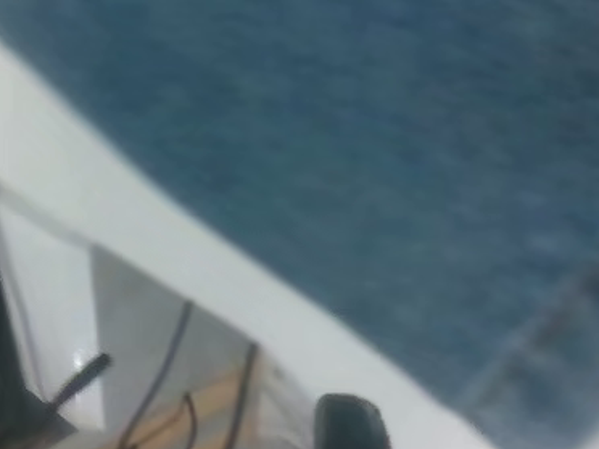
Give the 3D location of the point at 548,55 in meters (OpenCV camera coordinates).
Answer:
(0.036, -0.025, 0.148)

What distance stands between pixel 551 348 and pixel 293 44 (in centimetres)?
6.8

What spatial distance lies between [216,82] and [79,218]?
8.2cm

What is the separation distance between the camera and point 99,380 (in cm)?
115.6

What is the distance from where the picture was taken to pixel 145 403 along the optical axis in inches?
47.94

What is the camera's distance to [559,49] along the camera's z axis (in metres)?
0.147

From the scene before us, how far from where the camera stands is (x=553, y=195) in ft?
0.508

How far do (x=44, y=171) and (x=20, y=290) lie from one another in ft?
3.228

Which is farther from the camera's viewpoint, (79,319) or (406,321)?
(79,319)

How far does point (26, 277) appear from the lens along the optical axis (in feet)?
3.875

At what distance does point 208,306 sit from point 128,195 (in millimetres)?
35

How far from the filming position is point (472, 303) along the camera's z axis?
17.1 centimetres

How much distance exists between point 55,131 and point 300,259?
0.299 ft

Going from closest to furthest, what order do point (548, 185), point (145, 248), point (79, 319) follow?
1. point (548, 185)
2. point (145, 248)
3. point (79, 319)

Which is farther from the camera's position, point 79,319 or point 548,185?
point 79,319

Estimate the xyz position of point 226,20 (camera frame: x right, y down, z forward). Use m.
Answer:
(-0.014, -0.039, 0.185)

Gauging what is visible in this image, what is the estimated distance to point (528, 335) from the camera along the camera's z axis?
0.165m

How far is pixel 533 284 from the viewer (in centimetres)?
16.2

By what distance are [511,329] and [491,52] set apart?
0.046 meters

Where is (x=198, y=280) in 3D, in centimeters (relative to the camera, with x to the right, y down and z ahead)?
(-2.4, 1.3, 22.9)

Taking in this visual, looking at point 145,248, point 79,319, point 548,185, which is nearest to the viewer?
point 548,185

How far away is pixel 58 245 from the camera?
1.103 m

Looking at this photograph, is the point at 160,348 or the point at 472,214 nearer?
the point at 472,214
